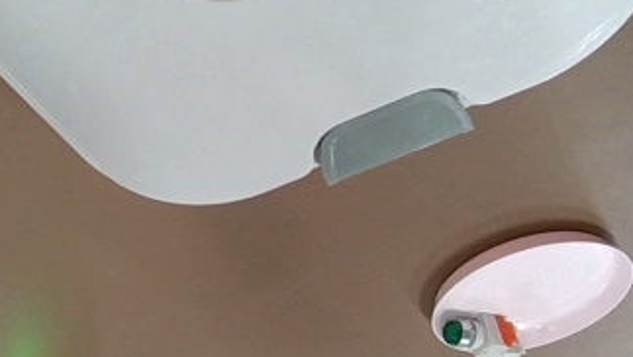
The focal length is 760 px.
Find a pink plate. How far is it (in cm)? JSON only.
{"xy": [553, 283], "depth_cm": 69.1}
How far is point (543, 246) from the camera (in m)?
0.64
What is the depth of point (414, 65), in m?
0.29
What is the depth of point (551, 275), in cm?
67.8
